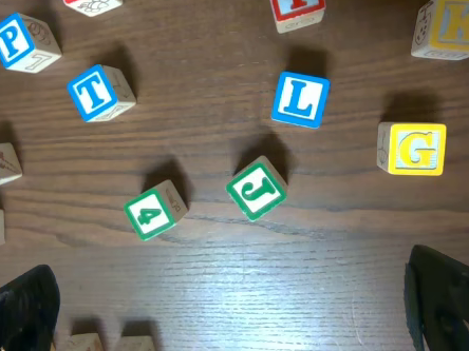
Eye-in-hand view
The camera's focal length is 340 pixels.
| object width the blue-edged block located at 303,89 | 30mm |
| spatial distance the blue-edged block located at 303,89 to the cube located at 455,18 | 88mm |
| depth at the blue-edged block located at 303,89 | 207mm |
